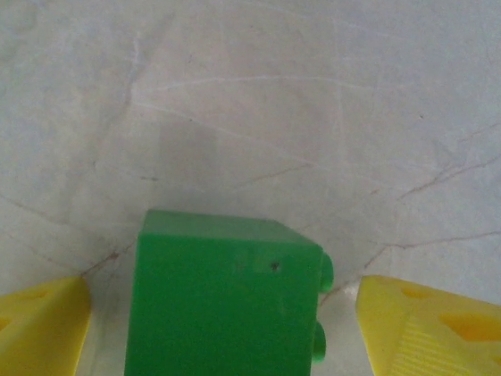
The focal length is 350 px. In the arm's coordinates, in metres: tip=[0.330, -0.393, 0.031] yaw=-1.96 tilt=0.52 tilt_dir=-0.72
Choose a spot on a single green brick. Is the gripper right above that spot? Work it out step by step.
Single green brick: at (225, 296)
Where the gripper would land: (222, 295)
Gap right in the image ≈ -0.003 m
Gap up in the image ≈ 0.007 m
Image right, in the arm's axes = (cos(yaw), sin(yaw)) = (cos(-1.96), sin(-1.96)) = (-0.379, -0.925)
Image up, in the arm's axes = (-sin(yaw), cos(yaw)) = (0.925, -0.379)
Move = gap right × image right + gap up × image up = -0.003 × (-0.379, -0.925) + 0.007 × (0.925, -0.379) = (0.008, 0.000) m
Target = tip + move = (0.330, -0.393) + (0.008, 0.000) = (0.338, -0.393) m
Distance to move = √(0.008² + 0.000²) = 0.008 m
Lined up (within 0.02 m)? 0.008 < 0.02, so yes
